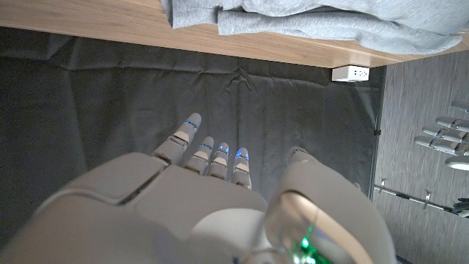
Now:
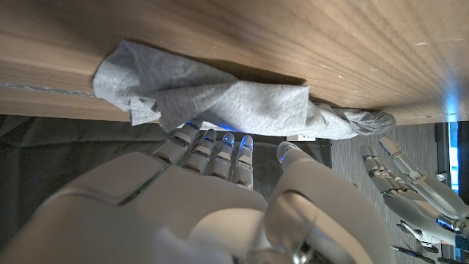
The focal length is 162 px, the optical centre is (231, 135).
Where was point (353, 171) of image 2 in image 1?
[400, 125]
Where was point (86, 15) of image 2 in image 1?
out of view
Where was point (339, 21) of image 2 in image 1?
out of view
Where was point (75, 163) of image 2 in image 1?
[119, 89]
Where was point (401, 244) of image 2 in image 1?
[446, 203]
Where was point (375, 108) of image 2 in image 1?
out of view
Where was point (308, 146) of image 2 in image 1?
[356, 89]
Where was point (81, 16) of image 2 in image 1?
out of view
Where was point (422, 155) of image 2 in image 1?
out of view
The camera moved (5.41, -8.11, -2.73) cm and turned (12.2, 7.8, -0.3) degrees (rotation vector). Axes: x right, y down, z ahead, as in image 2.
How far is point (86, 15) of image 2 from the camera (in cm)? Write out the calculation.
In image 1: out of view, so can't triangulate
Depth by eye ≈ 7.8 cm
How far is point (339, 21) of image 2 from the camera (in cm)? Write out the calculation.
In image 1: out of view, so can't triangulate
Depth by eye ≈ 8.1 cm
